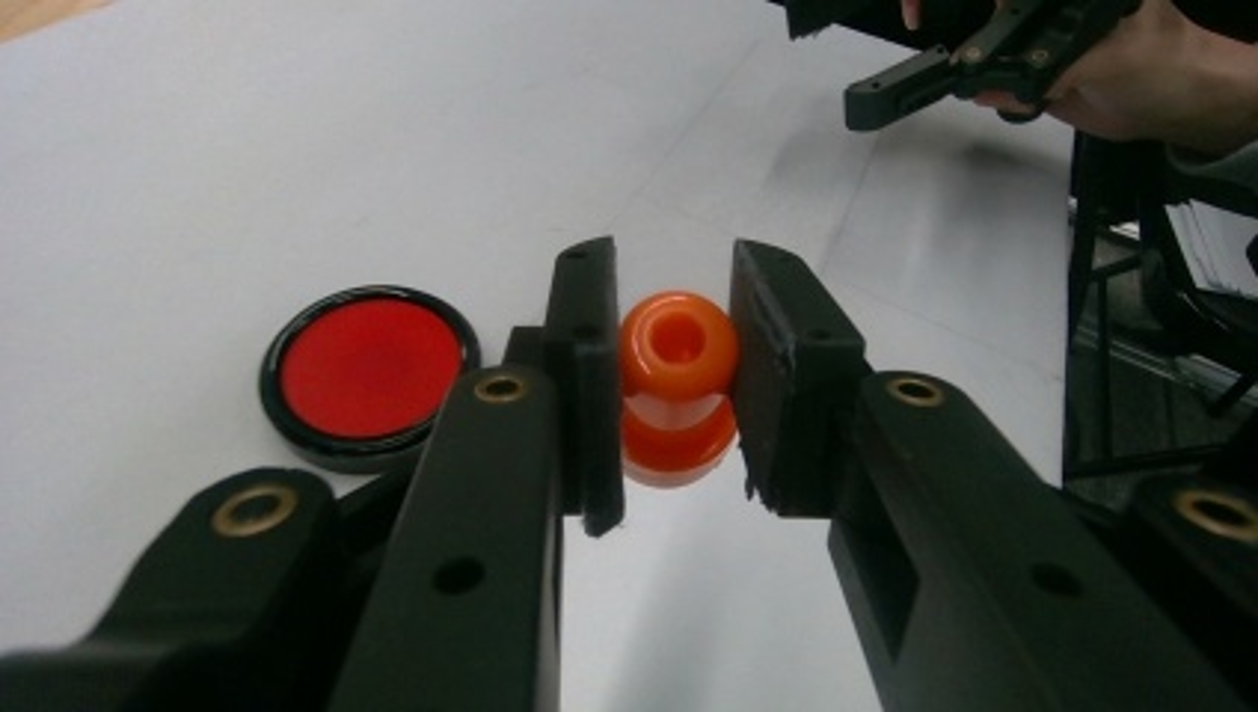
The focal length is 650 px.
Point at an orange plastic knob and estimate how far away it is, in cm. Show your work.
Location: (677, 339)
Edges: (679, 292), (679, 485)
Size in pixels = 485 − 292 = 193 px
Real size ≈ 3.3 cm
Depth = focal length × real size ÷ size in pixels = 650 × 3.3 ÷ 193 = 11.1 cm
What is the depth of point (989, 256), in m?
0.31
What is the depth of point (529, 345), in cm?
9.3
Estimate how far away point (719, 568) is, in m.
0.20
